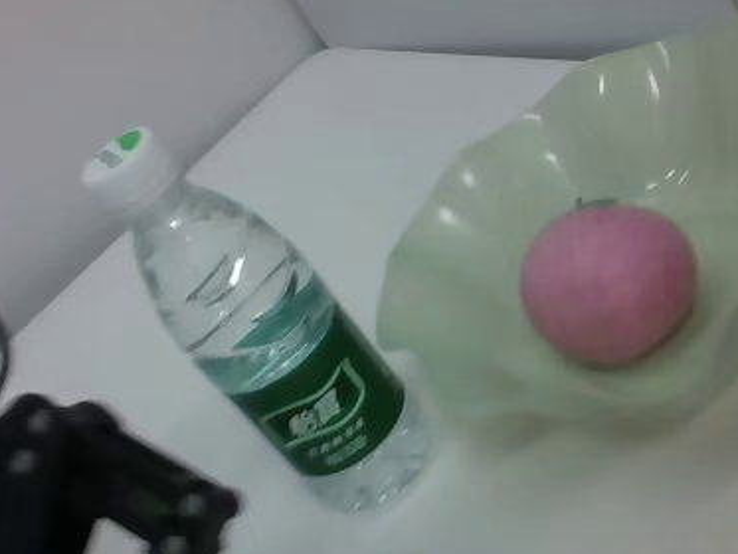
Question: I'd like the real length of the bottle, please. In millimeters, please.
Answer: About 180 millimetres.

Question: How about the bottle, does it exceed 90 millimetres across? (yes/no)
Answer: No.

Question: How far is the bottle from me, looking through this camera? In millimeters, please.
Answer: About 445 millimetres.

